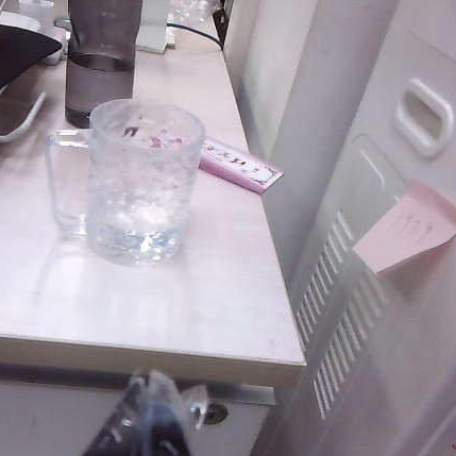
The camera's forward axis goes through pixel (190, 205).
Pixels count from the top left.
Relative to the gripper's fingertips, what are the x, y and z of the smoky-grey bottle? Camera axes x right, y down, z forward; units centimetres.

(-7.4, -20.2, 37.1)

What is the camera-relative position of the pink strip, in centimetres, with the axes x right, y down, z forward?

(4.6, -3.9, 48.3)

